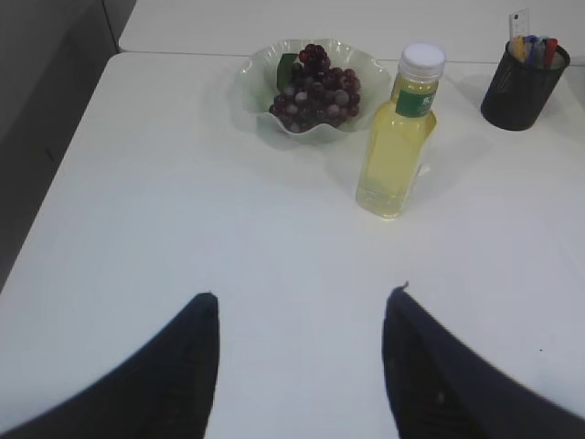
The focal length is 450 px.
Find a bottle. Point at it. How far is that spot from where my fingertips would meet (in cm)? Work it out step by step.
Where the fingertips would meet: at (301, 322), depth ≈ 12.0 cm
Bottle: at (405, 121), depth ≈ 44.0 cm
Ahead = object depth - fingertip depth = 44.0 - 12.0 = 32.0 cm
Right of the fingertips ≈ 10.8 cm
Down from the fingertips ≈ -11.3 cm
Straight-line distance = sqrt(ahead^2 + right^2 + down^2) = sqrt(32.0^2 + 10.8^2 + (-11.3)^2) = 35.6 cm
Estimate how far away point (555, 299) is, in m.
0.476
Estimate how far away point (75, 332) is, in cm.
43.9
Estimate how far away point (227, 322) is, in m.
0.449
